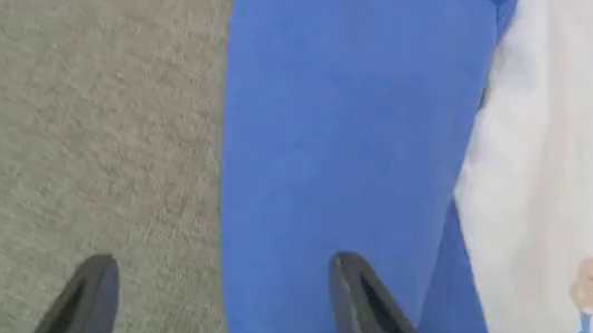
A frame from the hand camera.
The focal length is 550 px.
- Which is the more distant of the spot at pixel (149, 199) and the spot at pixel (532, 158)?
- the spot at pixel (532, 158)
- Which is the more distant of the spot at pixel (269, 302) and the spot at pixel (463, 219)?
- the spot at pixel (463, 219)
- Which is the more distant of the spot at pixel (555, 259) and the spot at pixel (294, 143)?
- the spot at pixel (555, 259)
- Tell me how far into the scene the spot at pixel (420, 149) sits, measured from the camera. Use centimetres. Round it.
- 16 cm
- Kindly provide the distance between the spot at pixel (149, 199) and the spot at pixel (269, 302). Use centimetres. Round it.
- 5 cm
